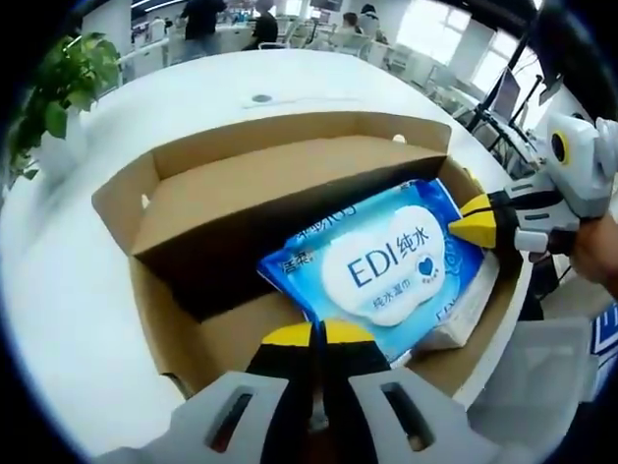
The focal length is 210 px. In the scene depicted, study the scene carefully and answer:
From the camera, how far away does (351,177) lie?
0.444ft

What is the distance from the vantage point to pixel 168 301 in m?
0.101

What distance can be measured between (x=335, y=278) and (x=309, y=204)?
50 millimetres

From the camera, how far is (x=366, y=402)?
0.044m

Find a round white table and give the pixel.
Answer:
(56, 291)

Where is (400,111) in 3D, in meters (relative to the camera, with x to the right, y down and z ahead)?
(0.233, -0.312, 0.432)

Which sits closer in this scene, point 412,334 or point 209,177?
point 412,334

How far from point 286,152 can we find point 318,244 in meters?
0.121

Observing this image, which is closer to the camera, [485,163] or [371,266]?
[371,266]

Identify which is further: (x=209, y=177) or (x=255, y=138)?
(x=255, y=138)

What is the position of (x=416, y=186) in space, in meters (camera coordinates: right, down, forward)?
(0.094, -0.040, 0.162)

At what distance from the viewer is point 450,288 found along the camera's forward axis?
13.7 centimetres

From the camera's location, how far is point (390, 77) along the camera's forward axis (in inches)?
26.32

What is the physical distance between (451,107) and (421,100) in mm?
1853

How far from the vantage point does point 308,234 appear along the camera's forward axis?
13.0cm

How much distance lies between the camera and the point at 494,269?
145mm

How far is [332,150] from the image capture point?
199 millimetres

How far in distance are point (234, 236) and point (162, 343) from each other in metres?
0.074
